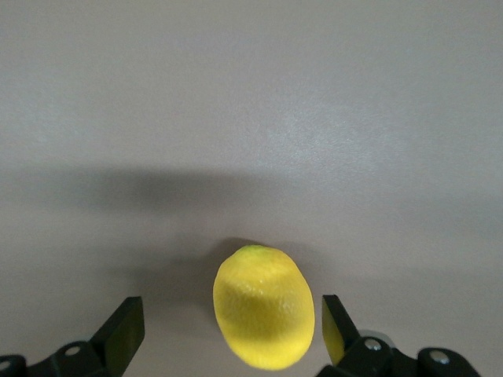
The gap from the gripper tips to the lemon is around 0.019 m.
